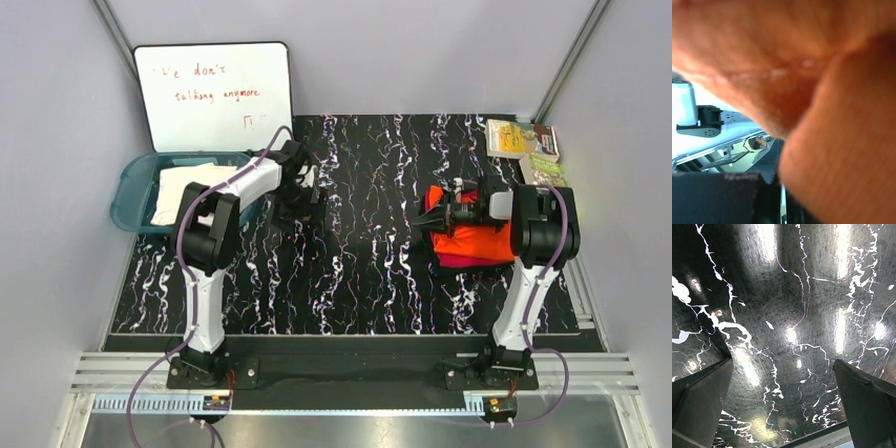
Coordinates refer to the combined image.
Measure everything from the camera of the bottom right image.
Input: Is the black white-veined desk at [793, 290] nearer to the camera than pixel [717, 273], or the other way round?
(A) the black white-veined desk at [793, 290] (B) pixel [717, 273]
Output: B
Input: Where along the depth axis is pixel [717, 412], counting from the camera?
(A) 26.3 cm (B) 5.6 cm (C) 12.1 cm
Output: C
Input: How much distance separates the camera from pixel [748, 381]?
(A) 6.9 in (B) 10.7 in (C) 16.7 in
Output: A
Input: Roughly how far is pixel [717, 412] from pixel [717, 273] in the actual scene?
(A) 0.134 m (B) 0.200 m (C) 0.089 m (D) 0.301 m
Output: C
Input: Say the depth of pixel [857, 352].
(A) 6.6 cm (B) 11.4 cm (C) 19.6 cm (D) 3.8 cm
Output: C
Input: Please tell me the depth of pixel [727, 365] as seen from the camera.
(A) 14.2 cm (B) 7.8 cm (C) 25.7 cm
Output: A
